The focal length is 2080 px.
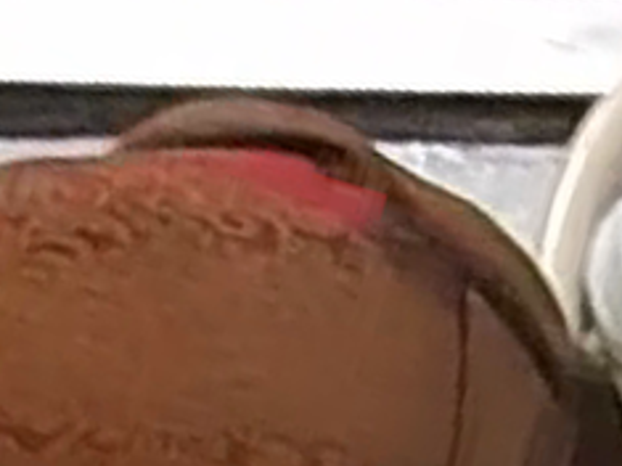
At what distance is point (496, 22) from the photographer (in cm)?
89.6

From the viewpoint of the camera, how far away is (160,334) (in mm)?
361

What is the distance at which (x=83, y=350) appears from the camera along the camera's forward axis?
0.363 metres

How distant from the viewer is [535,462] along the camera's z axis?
0.374m

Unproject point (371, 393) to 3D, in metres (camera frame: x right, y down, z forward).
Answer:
(0.010, 0.028, 0.357)

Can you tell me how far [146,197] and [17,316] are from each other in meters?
0.033

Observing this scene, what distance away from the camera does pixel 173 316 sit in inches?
14.23

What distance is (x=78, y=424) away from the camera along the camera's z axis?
0.361 m

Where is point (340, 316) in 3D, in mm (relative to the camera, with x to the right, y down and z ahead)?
(5, 14, 359)

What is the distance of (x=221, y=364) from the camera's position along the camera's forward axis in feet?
1.171

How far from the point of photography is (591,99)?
2.884 ft

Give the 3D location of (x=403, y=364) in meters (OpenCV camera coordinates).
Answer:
(0.016, 0.023, 0.358)

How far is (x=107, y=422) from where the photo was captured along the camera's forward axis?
360 mm
